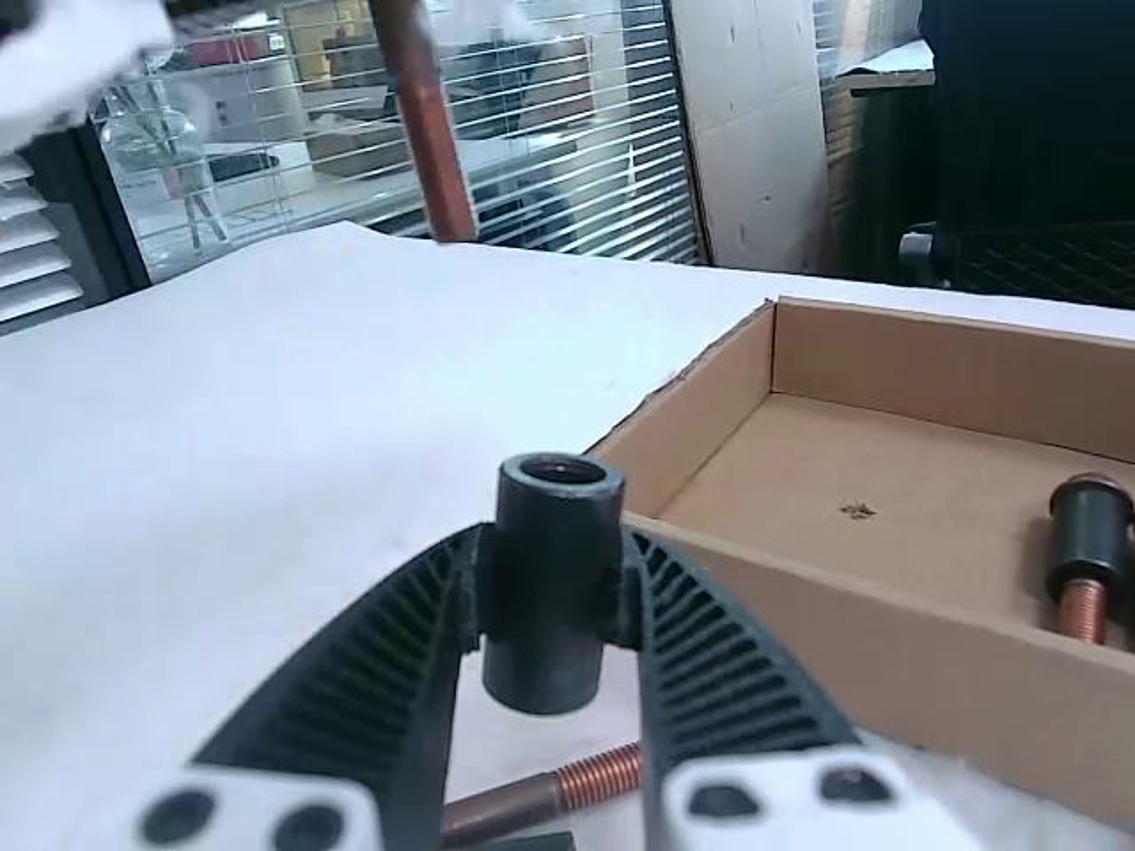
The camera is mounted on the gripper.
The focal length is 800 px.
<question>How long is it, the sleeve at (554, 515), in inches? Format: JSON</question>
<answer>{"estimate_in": 1.5}</answer>
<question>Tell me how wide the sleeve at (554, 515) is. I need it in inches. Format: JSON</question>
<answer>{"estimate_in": 0.8}</answer>
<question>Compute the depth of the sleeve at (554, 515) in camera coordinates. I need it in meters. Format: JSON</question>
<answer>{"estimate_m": 0.110}</answer>
